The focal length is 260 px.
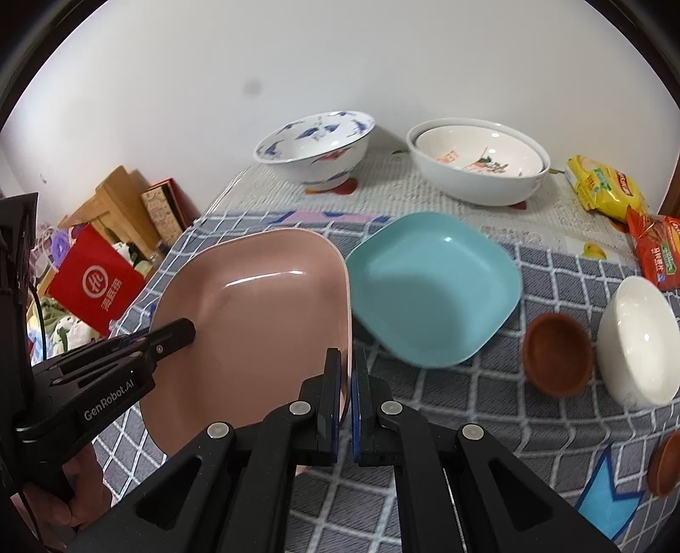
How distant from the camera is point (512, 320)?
19.6 cm

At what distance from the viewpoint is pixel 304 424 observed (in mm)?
71

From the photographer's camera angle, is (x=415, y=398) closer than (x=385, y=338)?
Yes

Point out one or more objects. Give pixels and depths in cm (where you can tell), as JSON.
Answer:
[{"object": "teal plate", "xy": [429, 290], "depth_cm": 23.2}, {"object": "small white bowl", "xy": [637, 335]}, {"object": "blue-bird bowl", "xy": [315, 143], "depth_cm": 39.9}]

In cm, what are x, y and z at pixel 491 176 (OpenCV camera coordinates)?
(14.7, -11.4, 21.5)

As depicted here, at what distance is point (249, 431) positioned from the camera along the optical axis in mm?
69

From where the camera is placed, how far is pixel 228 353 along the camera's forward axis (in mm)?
159

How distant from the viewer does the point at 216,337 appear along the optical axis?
0.552 ft

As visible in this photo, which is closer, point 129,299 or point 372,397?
point 372,397

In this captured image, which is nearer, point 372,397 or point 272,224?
point 372,397

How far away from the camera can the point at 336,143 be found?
1.296ft

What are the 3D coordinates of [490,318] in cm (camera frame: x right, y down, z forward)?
(11.8, 2.3, 18.9)

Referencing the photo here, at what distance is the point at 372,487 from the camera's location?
5.78 inches

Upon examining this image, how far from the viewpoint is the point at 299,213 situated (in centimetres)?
32.8

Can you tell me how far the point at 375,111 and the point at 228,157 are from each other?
1.130 ft

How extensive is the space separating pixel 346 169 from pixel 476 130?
22.1 cm

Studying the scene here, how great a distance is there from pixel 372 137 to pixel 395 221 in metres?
0.251

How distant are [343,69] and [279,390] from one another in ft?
1.463
